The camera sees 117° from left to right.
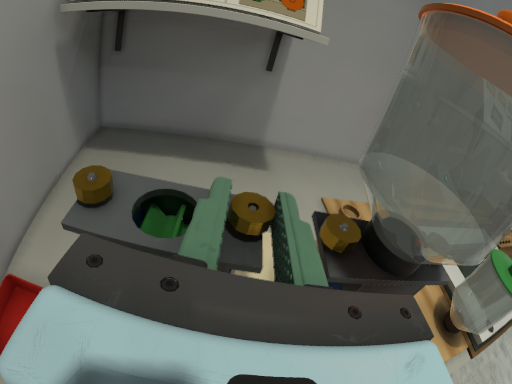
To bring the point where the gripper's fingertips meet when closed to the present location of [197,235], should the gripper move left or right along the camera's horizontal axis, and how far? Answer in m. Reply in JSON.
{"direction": "left", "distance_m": 0.020}

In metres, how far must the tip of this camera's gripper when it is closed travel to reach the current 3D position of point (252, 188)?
0.383

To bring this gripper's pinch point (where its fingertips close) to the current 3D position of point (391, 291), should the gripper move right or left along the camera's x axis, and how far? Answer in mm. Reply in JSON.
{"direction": "right", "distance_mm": 100}

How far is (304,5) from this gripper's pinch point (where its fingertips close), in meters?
0.368

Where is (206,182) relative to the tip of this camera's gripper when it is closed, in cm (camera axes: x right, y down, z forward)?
(-10.0, -2.4, 36.0)

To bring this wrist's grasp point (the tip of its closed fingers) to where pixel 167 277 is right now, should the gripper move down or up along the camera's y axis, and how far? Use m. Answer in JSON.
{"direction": "down", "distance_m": 0.017}

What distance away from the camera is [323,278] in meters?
0.090

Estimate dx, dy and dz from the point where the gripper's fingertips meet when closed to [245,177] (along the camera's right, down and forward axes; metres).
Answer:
(-0.021, -0.037, 0.408)

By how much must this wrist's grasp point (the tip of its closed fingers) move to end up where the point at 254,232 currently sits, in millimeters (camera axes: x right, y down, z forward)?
(2, 18, -15)

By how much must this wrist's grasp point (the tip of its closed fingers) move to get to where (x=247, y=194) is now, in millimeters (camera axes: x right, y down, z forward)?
(-2, -3, -4)

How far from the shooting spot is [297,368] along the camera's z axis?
4.3 centimetres

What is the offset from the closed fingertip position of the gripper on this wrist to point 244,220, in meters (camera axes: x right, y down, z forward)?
(-0.004, 0.011, -0.020)

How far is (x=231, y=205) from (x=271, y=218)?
0.023 meters

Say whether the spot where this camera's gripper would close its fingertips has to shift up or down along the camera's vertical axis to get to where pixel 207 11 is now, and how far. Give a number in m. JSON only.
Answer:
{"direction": "up", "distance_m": 0.270}

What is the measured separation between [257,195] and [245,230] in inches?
0.97

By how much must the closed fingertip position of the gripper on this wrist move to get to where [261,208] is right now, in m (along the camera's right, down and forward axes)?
(0.006, 0.005, -0.010)

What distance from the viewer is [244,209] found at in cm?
13.8

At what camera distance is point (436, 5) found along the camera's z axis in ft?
0.234

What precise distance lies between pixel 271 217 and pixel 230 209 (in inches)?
0.92

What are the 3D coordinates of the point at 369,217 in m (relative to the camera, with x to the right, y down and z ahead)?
(0.266, 0.060, 0.548)
